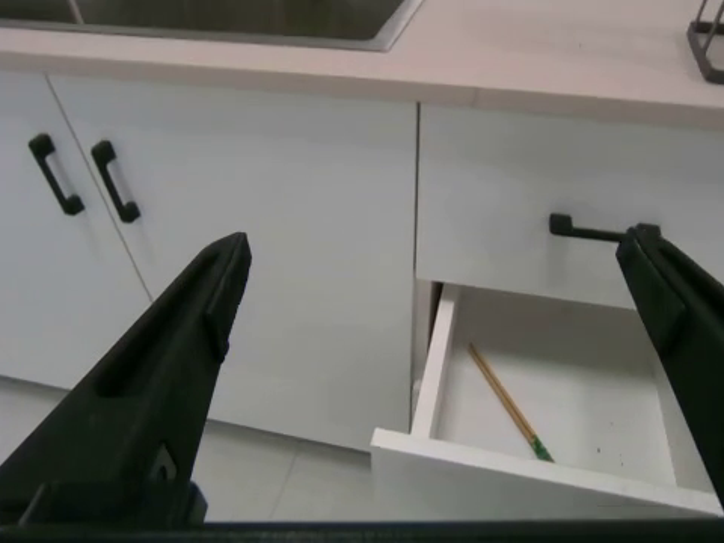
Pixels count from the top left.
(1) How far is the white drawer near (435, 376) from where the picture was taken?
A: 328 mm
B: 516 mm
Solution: B
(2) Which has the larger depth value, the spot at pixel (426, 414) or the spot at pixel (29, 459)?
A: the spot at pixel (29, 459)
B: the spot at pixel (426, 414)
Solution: B
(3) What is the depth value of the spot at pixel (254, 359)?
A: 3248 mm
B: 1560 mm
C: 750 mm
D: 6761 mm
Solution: C
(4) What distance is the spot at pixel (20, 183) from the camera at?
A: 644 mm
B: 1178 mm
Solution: A
